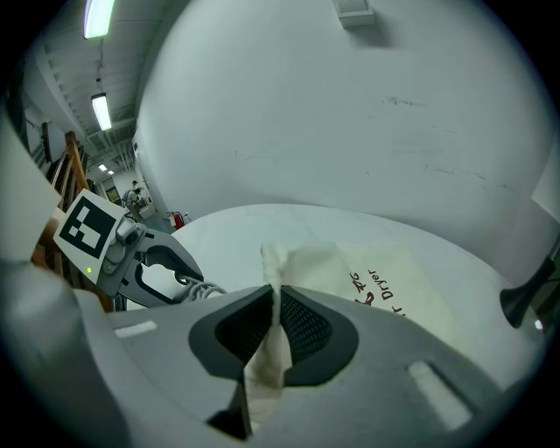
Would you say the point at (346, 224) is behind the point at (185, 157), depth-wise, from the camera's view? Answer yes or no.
No
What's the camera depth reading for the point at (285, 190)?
49.0 centimeters
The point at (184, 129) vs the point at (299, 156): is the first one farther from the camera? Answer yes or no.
Yes
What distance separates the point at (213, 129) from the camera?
52.5 centimeters
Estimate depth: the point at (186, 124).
61.4 centimeters
